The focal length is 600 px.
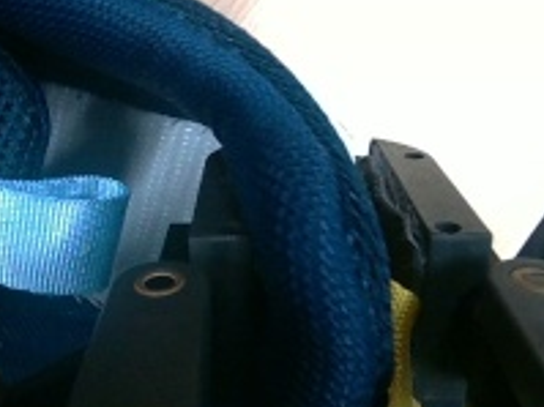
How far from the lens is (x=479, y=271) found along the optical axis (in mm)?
83

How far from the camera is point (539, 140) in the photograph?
0.17 metres

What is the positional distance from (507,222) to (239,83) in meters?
0.11

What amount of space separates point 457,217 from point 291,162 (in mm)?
26

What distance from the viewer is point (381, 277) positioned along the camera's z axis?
8.4cm

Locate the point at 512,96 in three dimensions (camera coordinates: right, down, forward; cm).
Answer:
(6.8, -3.0, 16.7)

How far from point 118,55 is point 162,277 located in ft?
0.12

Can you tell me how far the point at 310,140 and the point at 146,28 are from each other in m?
0.03

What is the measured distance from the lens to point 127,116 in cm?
14.1

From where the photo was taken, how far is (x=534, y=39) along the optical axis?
0.17 m

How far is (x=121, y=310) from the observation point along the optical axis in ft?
0.24

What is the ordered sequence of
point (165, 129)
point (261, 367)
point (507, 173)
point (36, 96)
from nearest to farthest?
point (261, 367) < point (36, 96) < point (165, 129) < point (507, 173)

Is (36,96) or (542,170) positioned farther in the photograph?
(542,170)

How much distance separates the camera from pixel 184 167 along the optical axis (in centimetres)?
14.9

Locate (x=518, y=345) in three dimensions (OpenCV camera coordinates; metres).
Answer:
(0.029, 0.017, 0.069)

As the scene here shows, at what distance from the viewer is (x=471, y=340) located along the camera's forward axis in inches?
3.33

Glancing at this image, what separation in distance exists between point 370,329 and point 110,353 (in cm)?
3.4

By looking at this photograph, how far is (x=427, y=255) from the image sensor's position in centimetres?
8.3

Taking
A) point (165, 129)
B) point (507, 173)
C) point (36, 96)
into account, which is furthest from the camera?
point (507, 173)

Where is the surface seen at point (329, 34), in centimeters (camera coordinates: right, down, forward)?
(1.5, -4.4, 15.5)

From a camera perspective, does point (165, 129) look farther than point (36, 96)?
Yes

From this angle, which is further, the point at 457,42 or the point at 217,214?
the point at 457,42
